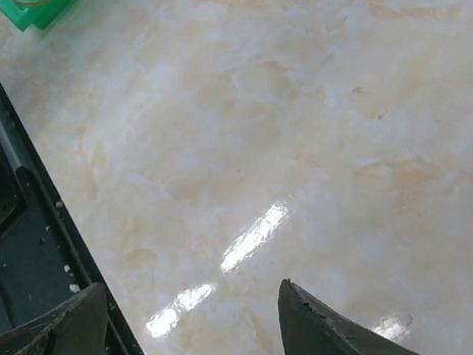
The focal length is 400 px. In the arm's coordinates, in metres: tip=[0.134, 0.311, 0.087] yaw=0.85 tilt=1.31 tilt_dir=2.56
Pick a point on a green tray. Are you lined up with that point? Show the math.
Green tray: at (23, 15)
Where the gripper would land if it went straight down: (262, 326)
Gap right in the picture ≈ -0.200 m
Gap up in the picture ≈ 0.300 m
Picture right, in the arm's axes = (cos(yaw), sin(yaw)) = (cos(0.85), sin(0.85)) = (0.660, 0.751)
Picture up, in the arm's axes = (-sin(yaw), cos(yaw)) = (-0.751, 0.660)
Move = gap right × picture right + gap up × picture up = -0.200 × (0.660, 0.751) + 0.300 × (-0.751, 0.660) = (-0.357, 0.048) m
Target = tip + move = (0.134, 0.311) + (-0.357, 0.048) = (-0.223, 0.359) m
Distance to move = √((-0.357)² + 0.048²) = 0.360 m
Lined up (within 0.02 m)? 0.360 ≥ 0.02, so no
